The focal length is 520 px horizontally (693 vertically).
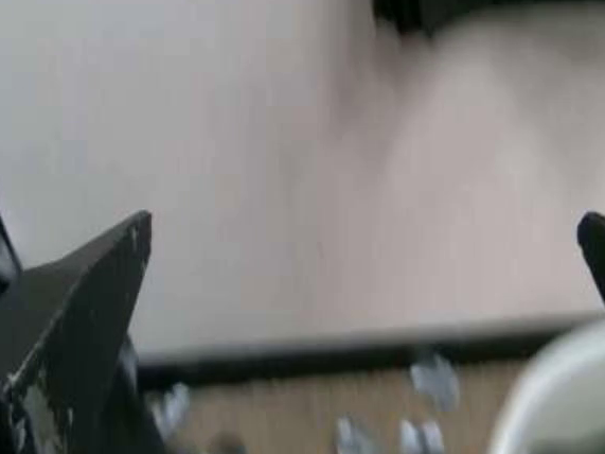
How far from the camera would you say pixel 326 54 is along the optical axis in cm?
50.9

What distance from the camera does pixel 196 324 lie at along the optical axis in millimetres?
684

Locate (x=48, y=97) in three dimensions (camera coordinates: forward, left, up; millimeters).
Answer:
(542, 262, 101)

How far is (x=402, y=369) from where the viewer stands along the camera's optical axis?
0.69 metres

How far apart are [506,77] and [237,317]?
0.39 meters

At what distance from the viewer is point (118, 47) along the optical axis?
51.4cm

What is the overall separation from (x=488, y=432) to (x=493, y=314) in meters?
0.11

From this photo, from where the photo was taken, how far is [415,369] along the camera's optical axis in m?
0.69

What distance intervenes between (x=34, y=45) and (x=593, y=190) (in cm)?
60.4

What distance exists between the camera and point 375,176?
1.875ft

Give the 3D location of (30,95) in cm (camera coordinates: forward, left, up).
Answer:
(54.3, 28.1, 10.2)

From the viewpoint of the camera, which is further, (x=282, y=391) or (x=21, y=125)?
(x=282, y=391)

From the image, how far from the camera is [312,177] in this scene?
0.57m

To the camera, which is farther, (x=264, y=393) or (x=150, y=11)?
(x=264, y=393)

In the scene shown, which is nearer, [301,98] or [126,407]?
[301,98]

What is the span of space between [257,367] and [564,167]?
424 mm

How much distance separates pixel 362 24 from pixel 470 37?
10.6 cm

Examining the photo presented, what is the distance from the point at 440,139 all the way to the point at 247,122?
204 millimetres

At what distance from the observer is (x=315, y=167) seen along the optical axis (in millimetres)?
568

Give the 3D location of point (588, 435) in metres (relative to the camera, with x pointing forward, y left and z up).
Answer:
(0.396, -0.223, -0.121)

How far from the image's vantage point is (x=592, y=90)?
518mm
